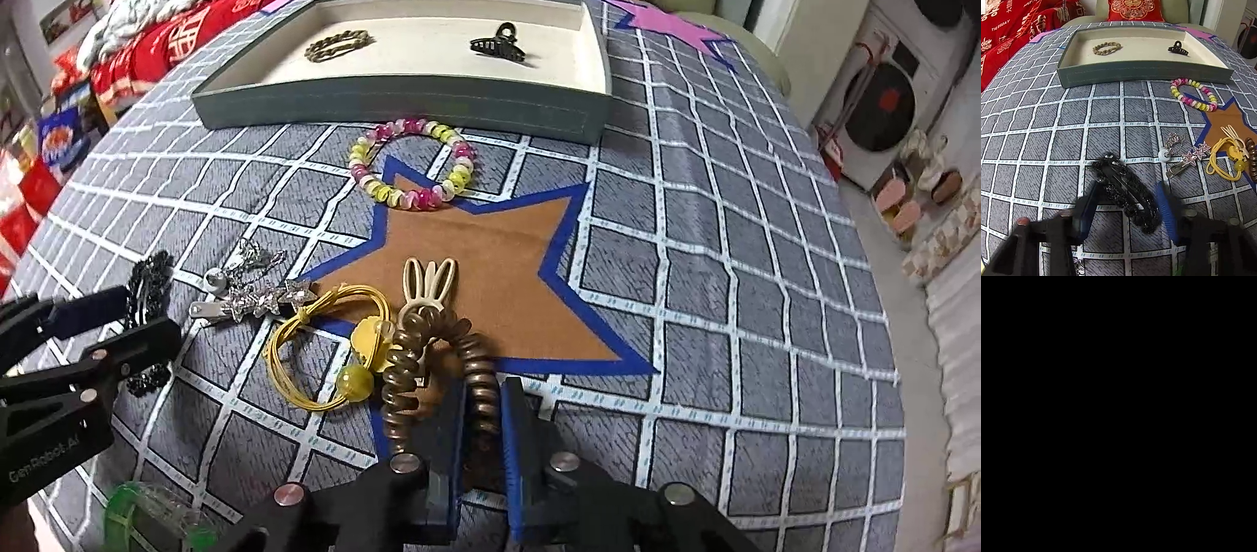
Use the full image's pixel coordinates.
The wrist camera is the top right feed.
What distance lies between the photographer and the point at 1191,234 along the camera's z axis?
57 mm

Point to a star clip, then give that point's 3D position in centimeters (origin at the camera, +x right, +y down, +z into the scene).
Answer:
[1189,159], at (6.7, 2.0, 13.1)

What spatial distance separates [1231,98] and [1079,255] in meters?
0.300

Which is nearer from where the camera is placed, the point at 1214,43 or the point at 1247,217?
the point at 1247,217

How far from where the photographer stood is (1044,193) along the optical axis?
0.124 m

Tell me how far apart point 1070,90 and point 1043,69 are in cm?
11.5

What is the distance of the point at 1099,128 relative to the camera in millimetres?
162

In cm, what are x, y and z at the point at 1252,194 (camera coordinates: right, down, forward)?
(15.2, 6.3, 11.0)

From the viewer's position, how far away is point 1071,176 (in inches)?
5.29

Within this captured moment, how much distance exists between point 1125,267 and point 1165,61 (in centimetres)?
23.9

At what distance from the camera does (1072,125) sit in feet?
0.547

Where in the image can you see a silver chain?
[1171,144]

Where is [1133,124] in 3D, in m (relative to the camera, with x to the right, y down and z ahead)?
(0.017, -0.014, 0.164)

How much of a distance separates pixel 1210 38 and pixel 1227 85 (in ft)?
1.232

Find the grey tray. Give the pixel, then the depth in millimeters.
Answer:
(1144, 73), 199 millimeters

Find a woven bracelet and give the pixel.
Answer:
[1106, 48]

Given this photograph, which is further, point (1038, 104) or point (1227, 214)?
point (1038, 104)

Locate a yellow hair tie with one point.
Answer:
(1224, 162)

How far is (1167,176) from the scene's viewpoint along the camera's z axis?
13.1cm

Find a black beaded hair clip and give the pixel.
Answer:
(1127, 190)

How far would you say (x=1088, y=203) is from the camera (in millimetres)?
88

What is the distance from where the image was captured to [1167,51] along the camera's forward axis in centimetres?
27.1

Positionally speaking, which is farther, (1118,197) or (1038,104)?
(1038,104)
